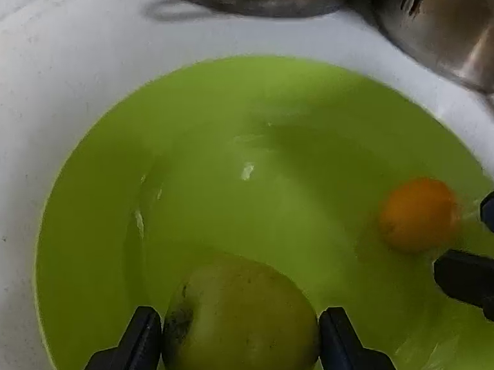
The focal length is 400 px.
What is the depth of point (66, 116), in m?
0.197
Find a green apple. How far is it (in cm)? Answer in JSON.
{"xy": [245, 339], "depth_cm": 9.6}
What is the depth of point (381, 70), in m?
0.252
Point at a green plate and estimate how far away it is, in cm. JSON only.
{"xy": [90, 230], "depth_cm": 14.8}
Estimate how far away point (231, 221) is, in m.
0.170
